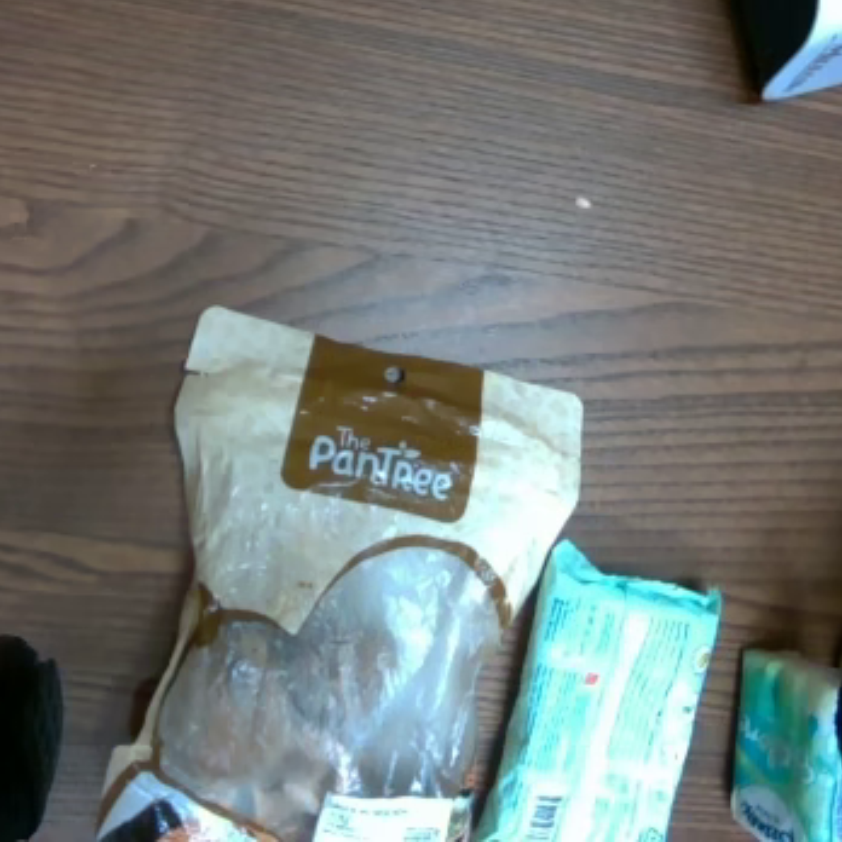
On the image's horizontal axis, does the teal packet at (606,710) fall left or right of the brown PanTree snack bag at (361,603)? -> right
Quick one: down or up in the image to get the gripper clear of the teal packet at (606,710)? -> up
